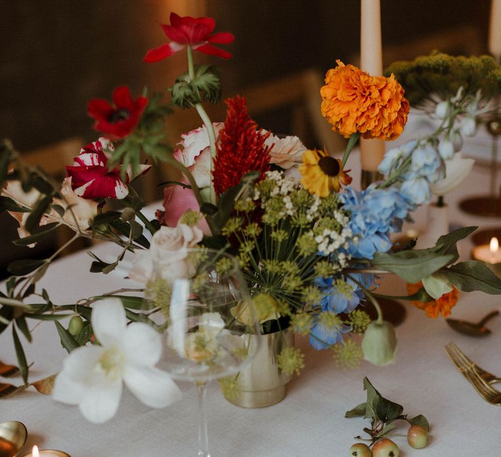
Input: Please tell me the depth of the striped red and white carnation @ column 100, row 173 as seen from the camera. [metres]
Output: 1.014 metres
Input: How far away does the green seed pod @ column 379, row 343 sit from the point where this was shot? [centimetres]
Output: 90.0 centimetres
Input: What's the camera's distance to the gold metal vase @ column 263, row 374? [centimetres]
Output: 106.0 centimetres
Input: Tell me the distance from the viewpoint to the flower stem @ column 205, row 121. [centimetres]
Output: 99.8 centimetres
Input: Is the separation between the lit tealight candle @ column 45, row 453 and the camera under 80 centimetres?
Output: nope
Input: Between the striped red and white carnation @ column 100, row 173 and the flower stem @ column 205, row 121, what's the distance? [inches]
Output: 4.5 inches
